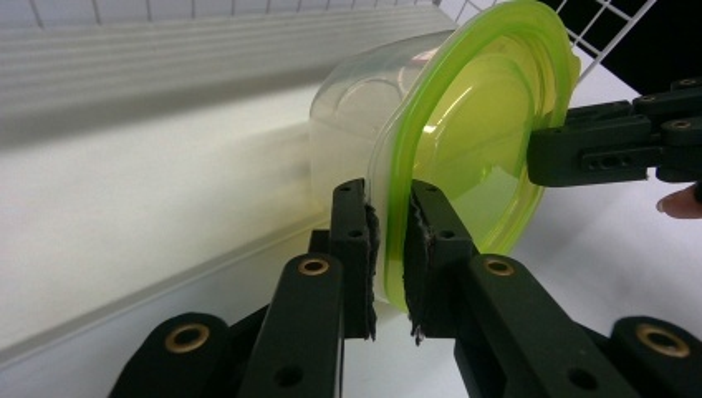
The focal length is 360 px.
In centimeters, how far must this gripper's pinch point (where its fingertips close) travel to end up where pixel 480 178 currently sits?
5.7

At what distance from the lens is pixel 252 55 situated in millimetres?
220

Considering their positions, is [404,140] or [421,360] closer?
[404,140]

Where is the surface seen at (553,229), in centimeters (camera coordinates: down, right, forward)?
(1.9, 13.0, 23.0)

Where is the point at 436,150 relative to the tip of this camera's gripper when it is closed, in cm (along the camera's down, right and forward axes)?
(-2.5, 2.1, 1.5)

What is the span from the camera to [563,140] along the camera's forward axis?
134 mm

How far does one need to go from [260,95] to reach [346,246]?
0.495ft

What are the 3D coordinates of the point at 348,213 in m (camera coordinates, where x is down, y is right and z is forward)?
(0.003, -0.001, 0.089)

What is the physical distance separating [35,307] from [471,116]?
16.0cm

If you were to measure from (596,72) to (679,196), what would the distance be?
12.67 inches

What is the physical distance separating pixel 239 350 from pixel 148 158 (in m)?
0.12

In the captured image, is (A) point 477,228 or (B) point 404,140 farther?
(A) point 477,228

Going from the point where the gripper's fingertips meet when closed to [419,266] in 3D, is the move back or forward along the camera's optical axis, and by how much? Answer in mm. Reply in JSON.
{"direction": "back", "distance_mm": 32}

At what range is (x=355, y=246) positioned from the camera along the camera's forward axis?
3.03 inches

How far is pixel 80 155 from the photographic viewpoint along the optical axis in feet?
0.49

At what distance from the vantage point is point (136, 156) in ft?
0.51

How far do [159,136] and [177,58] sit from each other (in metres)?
0.06

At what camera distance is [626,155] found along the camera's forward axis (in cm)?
13.3

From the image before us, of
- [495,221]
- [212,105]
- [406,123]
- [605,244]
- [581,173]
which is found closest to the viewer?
[406,123]

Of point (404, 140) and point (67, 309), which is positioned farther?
point (67, 309)

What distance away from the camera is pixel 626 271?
0.23 metres

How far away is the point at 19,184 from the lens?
0.14 metres

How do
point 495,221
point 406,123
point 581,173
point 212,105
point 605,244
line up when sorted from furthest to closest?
point 605,244, point 212,105, point 495,221, point 581,173, point 406,123

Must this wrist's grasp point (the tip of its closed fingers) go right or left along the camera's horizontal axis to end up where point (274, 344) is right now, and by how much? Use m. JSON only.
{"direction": "left", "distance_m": 0.021}

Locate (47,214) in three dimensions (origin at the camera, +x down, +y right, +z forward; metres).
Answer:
(0.006, -0.112, 0.132)

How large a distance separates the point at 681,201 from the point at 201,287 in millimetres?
206

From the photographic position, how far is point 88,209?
137mm
